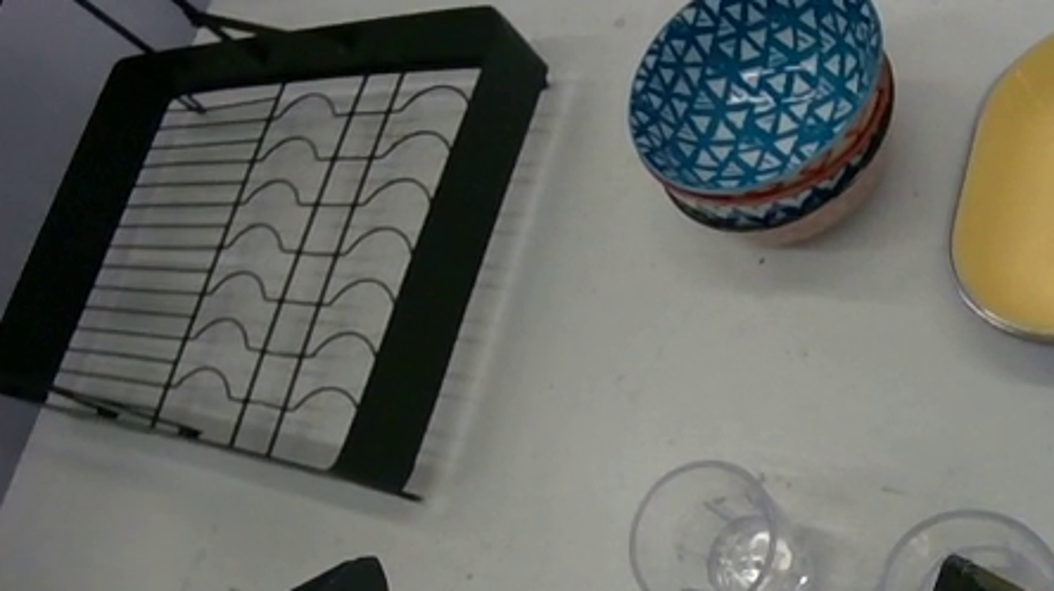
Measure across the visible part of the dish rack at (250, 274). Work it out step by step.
True size ≈ 28.6 cm
Edges: (196, 437), (325, 27)
Apparent size = √((325 − 196)² + (437 − 27)²) = 430 px
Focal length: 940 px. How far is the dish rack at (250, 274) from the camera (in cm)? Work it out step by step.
Distance = focal length × true size / apparent size = 940 × 28.6 / 430 = 62.5 cm
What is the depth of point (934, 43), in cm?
46.9
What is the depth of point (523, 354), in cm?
53.2
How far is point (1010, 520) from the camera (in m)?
0.374
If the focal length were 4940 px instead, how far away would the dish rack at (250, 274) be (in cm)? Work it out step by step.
Distance = focal length × true size / apparent size = 4940 × 28.6 / 430 = 328.6 cm
